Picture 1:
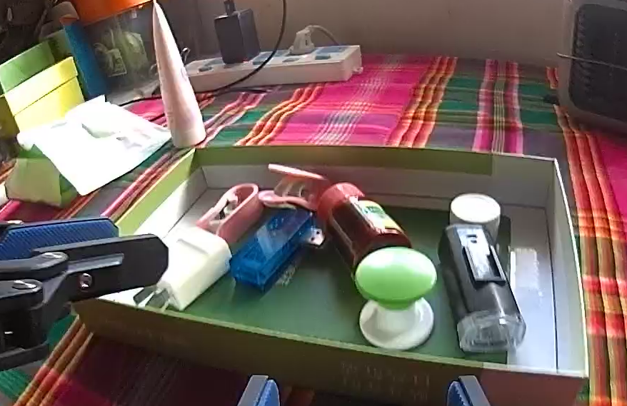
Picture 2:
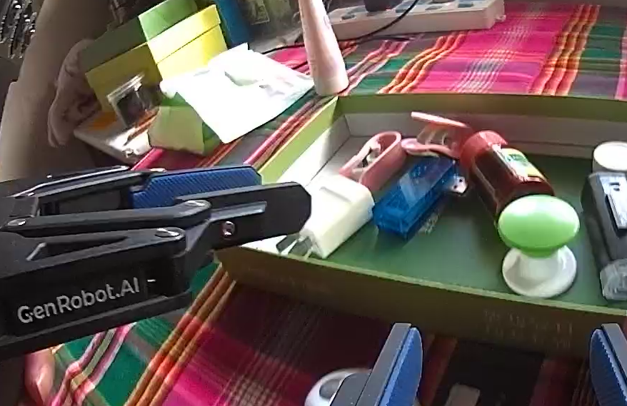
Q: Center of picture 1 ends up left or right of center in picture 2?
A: Right.
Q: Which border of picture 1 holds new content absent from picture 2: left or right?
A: Right.
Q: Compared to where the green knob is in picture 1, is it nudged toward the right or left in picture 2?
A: Right.
